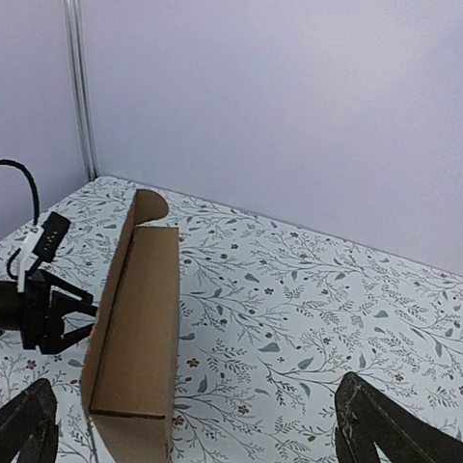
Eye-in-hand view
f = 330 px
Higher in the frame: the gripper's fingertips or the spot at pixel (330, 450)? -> the gripper's fingertips
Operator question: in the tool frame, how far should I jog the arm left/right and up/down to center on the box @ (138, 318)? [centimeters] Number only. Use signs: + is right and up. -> [-5.0, -11.3]
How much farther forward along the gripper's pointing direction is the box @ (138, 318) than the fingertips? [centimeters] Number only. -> 17.3
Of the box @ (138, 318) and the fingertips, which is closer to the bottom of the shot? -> the fingertips
